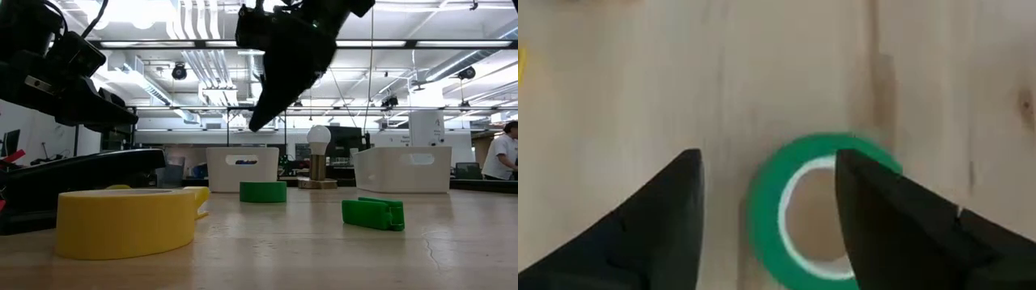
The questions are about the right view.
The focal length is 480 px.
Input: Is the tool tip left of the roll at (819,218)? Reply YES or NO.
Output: YES
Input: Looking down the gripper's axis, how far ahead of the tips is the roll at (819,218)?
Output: 0.058 m
